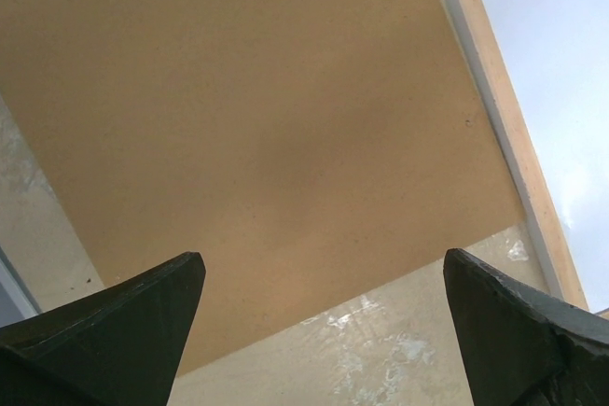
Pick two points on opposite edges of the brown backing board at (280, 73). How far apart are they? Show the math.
Actual span ≈ 30.4 cm
Edge pixels: (48, 177), (439, 2)
Apparent span = √((439 − 48)² + (177 − 2)²) = 428 px
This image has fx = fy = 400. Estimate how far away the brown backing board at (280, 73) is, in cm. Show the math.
Depth = focal length × actual span ÷ apparent span = 400 × 30.4 ÷ 428 = 28.4 cm
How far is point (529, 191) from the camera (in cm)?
29.7
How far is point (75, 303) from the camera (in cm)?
9.3
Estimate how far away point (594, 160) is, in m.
0.300
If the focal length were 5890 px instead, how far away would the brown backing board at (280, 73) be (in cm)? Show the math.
Depth = focal length × actual span ÷ apparent span = 5890 × 30.4 ÷ 428 = 418.4 cm
